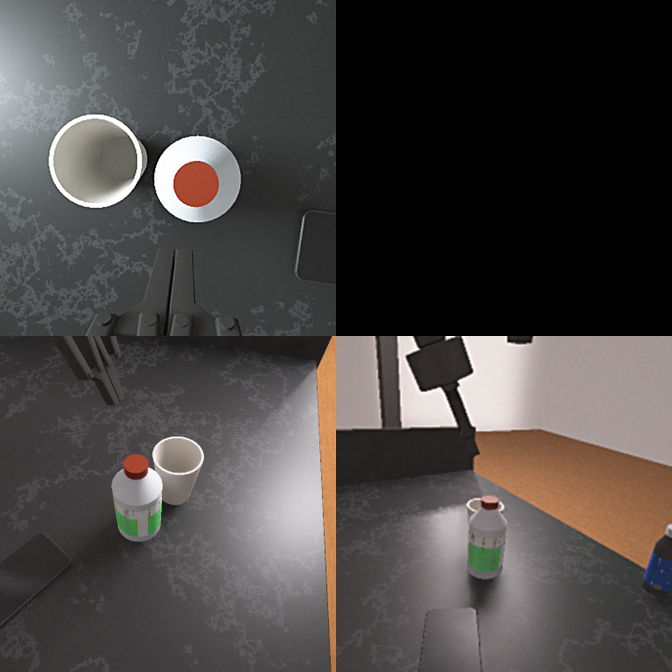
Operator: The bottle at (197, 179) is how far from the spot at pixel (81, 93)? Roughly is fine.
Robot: 0.20 m.
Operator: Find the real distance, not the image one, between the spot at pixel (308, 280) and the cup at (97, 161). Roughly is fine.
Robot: 0.25 m.
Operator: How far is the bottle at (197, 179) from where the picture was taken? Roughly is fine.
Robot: 0.23 m.
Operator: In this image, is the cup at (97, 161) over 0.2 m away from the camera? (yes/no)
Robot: Yes.
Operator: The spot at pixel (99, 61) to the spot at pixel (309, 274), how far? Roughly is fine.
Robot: 0.31 m.
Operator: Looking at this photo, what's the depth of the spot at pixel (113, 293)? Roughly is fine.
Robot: 0.39 m.
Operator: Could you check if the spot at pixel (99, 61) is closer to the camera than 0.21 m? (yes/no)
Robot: No.
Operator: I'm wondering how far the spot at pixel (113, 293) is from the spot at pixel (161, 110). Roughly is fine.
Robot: 0.20 m.
